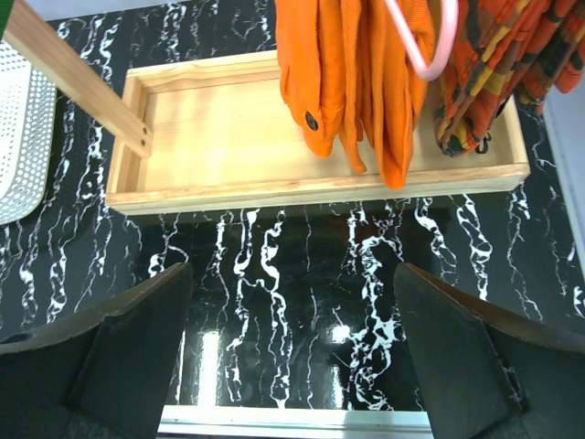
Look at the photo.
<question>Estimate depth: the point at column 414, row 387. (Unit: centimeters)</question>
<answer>42.6 cm</answer>
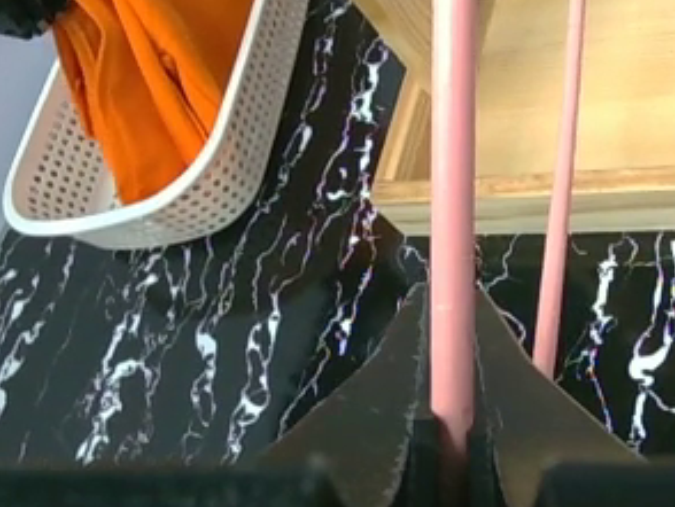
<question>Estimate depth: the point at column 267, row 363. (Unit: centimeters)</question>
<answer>67.2 cm</answer>
